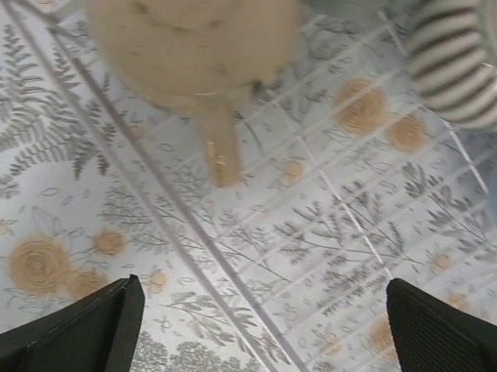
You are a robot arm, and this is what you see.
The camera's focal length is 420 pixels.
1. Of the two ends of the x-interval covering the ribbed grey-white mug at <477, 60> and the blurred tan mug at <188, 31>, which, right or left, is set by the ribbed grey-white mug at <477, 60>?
Right
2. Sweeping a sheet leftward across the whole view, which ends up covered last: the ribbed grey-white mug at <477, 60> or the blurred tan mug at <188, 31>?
The blurred tan mug
